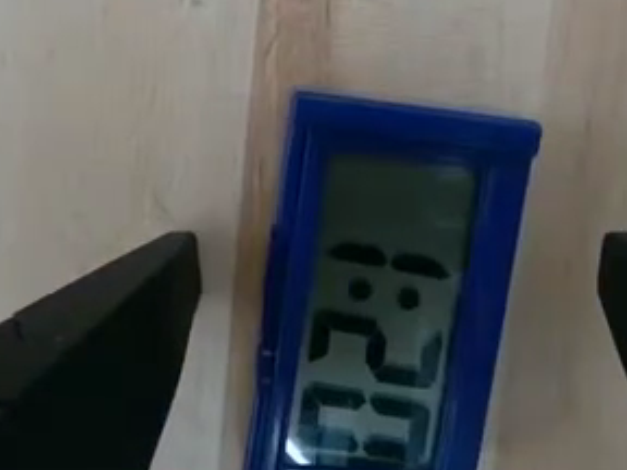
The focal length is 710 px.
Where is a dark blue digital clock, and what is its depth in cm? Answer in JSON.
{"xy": [406, 175], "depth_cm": 9.0}
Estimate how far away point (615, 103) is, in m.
0.109
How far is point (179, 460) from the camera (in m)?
0.107
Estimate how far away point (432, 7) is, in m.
0.103
